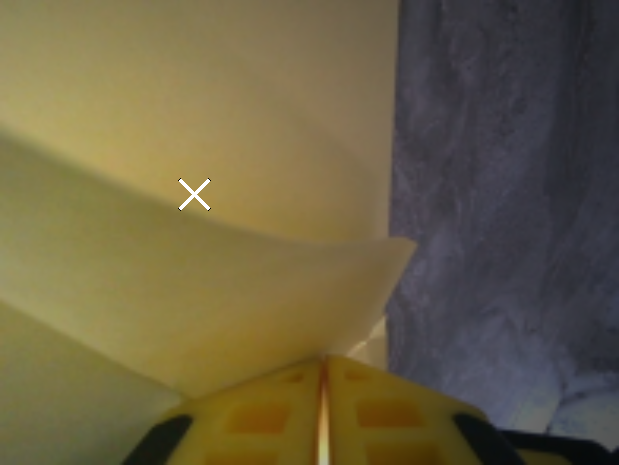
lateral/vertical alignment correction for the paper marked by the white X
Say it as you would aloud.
left two centimetres, up five centimetres
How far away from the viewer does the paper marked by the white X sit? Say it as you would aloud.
six centimetres
